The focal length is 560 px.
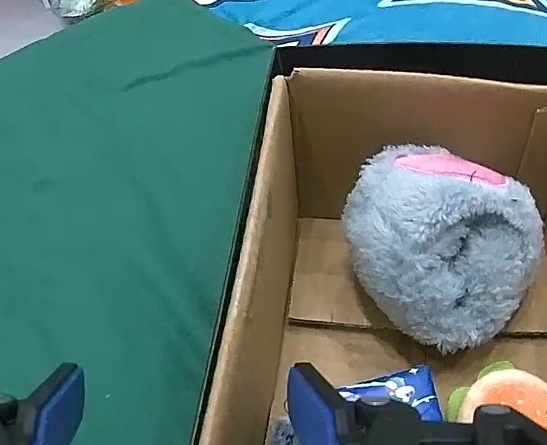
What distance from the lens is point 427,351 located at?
25.5 cm

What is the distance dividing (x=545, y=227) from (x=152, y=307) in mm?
224

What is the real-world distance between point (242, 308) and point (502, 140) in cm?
16.2

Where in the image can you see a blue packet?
(398, 395)

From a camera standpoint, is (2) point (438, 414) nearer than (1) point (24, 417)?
No

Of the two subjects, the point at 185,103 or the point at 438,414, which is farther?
the point at 185,103

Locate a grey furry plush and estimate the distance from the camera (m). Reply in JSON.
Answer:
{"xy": [442, 249], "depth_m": 0.217}

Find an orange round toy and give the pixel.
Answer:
(525, 406)

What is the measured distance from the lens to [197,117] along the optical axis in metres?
0.407

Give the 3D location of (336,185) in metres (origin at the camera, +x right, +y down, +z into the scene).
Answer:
(0.033, -0.019, 0.290)

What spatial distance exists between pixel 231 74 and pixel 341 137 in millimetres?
198

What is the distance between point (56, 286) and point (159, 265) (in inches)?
2.63

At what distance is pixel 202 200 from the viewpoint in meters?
0.353

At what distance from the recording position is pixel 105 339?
292 millimetres

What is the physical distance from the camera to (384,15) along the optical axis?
477 millimetres

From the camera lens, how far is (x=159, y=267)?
0.321m

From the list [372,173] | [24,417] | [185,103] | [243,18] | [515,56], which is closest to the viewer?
[24,417]

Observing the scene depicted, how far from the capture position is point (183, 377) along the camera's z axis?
10.74 inches

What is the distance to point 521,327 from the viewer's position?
0.249 meters

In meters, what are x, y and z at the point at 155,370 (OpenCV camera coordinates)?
(-0.060, 0.077, 0.277)
